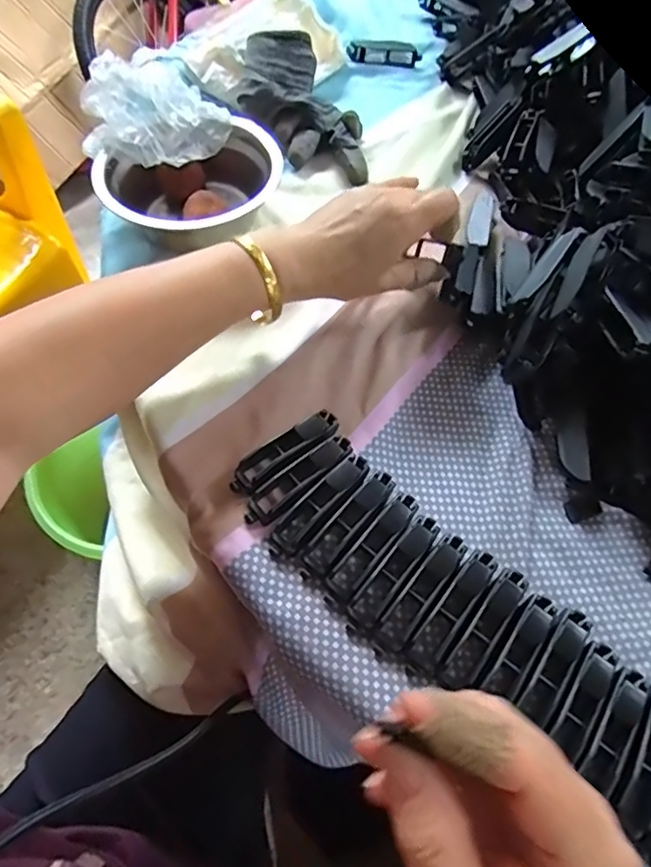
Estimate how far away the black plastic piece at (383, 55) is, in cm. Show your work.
Endpoints: (346, 49), (421, 56)
Real size ≈ 7.9 cm
Size in pixels = √((421 - 346)² + (56 - 49)²) = 75 px
Focal length ≈ 560 px
Distance from the camera = focal length × real size / size in pixels = 560 × 7.9 / 75 = 59.0 cm
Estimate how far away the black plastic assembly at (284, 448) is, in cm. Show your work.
Endpoints: (231, 489), (334, 416)
Real size ≈ 7.6 cm
Size in pixels = √((334 - 231)² + (489 - 416)²) = 126 px
Distance from the camera = focal length × real size / size in pixels = 560 × 7.6 / 126 = 33.8 cm
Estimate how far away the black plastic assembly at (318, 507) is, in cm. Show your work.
Endpoints: (361, 458), (273, 552)
Real size ≈ 7.5 cm
Size in pixels = √((361 - 273)² + (552 - 458)²) = 129 px
Distance from the camera = focal length × real size / size in pixels = 560 × 7.5 / 129 = 32.6 cm
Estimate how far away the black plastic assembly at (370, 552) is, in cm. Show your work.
Endpoints: (410, 497), (330, 600)
Real size ≈ 7.4 cm
Size in pixels = √((410 - 330)² + (600 - 497)²) = 130 px
Distance from the camera = focal length × real size / size in pixels = 560 × 7.4 / 130 = 31.9 cm
